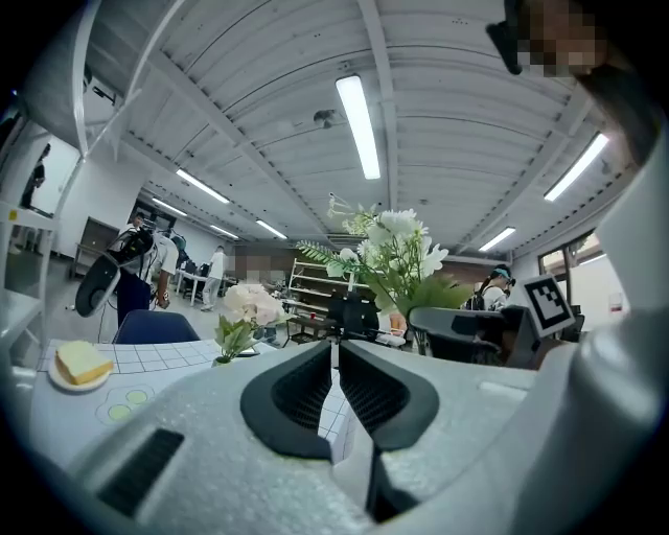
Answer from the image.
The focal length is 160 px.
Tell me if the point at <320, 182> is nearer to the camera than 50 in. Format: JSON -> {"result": false}
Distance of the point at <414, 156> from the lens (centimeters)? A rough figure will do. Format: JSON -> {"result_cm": 172}
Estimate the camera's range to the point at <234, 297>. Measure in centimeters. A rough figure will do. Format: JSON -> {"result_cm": 26}
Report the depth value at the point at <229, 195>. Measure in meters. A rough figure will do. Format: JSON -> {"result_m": 3.34}
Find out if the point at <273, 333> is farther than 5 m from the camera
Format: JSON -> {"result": false}
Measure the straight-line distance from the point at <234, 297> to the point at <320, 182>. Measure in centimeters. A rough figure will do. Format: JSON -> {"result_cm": 279}
